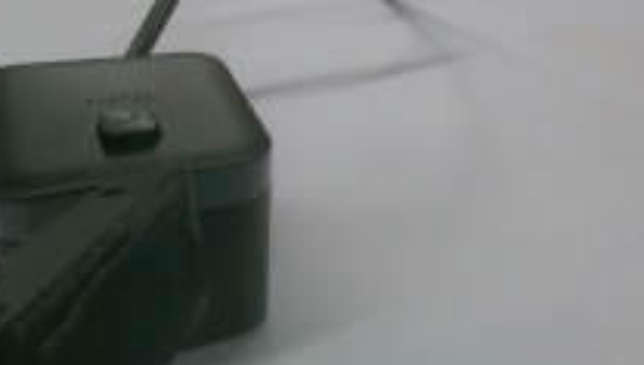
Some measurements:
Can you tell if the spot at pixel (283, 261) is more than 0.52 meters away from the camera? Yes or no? No.
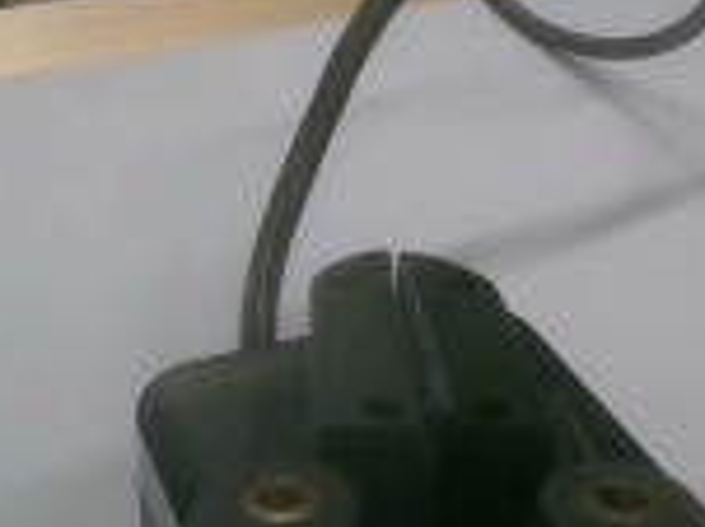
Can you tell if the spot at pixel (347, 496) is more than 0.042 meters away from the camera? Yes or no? Yes.
